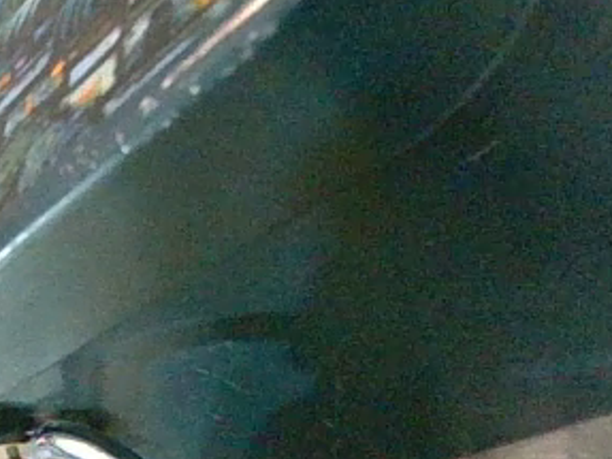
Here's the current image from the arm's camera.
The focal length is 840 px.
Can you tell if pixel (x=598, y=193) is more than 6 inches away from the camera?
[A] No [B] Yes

A

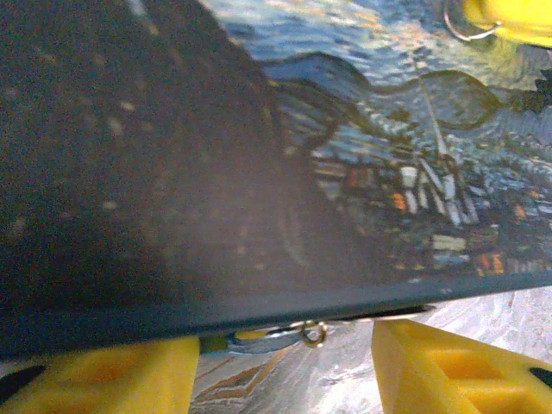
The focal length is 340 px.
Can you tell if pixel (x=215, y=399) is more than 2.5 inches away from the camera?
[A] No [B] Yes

B

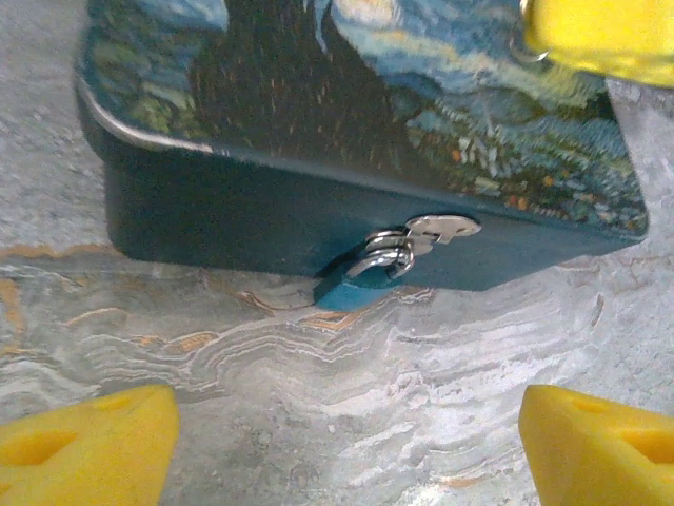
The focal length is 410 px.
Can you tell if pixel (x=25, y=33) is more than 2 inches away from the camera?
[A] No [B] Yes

B

